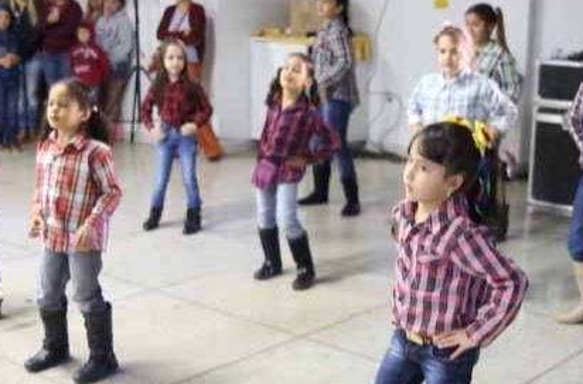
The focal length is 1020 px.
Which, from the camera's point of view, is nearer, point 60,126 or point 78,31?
point 60,126

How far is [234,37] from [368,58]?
54.4 inches

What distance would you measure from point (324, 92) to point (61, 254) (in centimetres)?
389

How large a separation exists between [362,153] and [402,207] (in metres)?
7.37

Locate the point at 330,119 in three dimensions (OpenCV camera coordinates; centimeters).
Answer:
(30, -55, 786)

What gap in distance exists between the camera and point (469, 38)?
22.7 feet

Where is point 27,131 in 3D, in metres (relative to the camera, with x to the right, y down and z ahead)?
(-2.86, -0.66, 10.95)

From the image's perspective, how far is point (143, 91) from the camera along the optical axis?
10.9m

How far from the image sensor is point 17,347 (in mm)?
4639

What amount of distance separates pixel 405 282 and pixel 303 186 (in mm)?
5814

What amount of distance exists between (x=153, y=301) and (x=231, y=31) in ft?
17.6

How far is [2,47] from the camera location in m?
10.3

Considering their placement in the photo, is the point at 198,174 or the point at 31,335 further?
the point at 198,174

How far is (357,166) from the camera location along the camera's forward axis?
9.58m

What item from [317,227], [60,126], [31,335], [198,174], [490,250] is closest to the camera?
[490,250]

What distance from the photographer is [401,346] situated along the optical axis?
114 inches

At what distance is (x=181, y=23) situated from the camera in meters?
10.0

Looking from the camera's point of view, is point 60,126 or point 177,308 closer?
point 60,126

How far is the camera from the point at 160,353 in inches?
182

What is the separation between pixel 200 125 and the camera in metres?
6.84

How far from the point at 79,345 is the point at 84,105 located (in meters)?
1.23

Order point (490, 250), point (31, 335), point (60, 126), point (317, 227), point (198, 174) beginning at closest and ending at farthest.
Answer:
1. point (490, 250)
2. point (60, 126)
3. point (31, 335)
4. point (317, 227)
5. point (198, 174)

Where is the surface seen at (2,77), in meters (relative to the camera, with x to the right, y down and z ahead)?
(-2.97, -1.18, 10.37)
